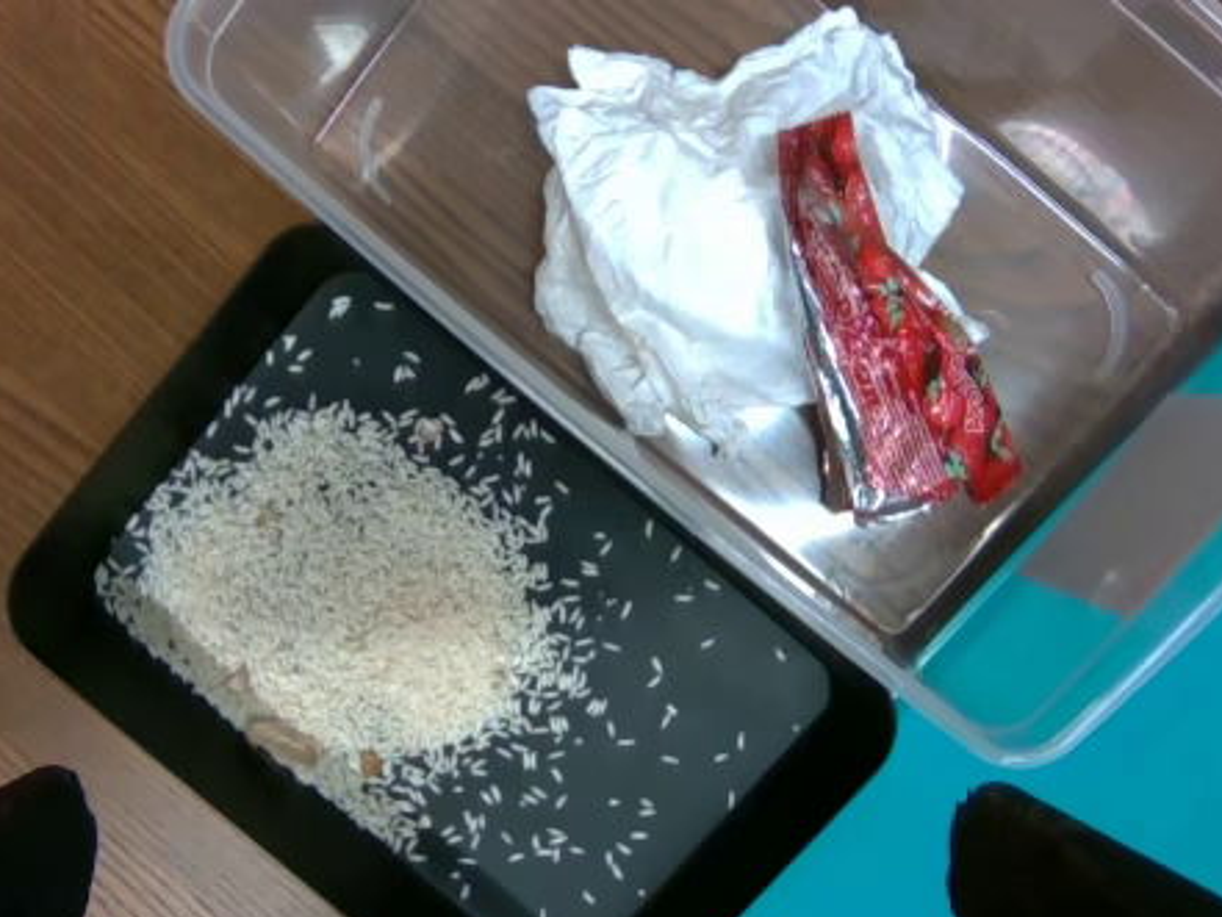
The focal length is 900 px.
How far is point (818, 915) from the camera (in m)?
0.348
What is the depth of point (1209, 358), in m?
0.317
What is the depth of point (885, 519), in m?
0.334
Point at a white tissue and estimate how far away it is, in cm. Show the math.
Pixel: (669, 300)
Edge pixels: (723, 77), (771, 406)
Size in pixels = √((771 − 723)² + (406 − 77)²) = 332 px
Actual size ≈ 11.4 cm
Distance = focal length × actual size / size in pixels = 900 × 11.4 / 332 = 30.9 cm
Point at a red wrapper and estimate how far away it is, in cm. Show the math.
Pixel: (921, 444)
Edge pixels: (813, 122), (939, 500)
Size in pixels = √((939 − 813)² + (500 − 122)²) = 398 px
Actual size ≈ 12.9 cm
Distance = focal length × actual size / size in pixels = 900 × 12.9 / 398 = 29.2 cm
